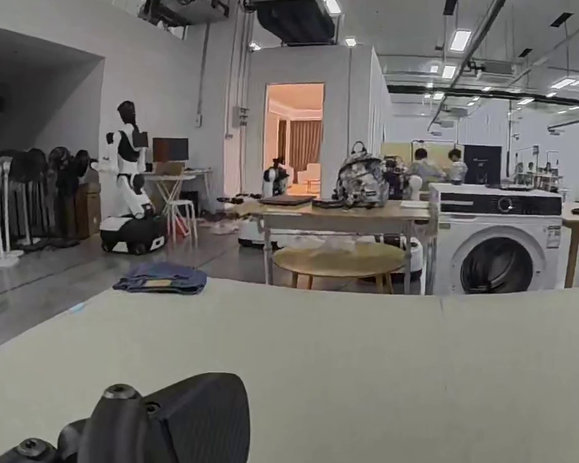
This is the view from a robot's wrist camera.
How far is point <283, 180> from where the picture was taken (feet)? 13.0 feet from the camera.
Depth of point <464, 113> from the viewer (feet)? Close to 24.3 feet.
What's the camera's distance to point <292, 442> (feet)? 1.7 feet, roughly.
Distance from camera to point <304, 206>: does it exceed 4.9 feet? Yes
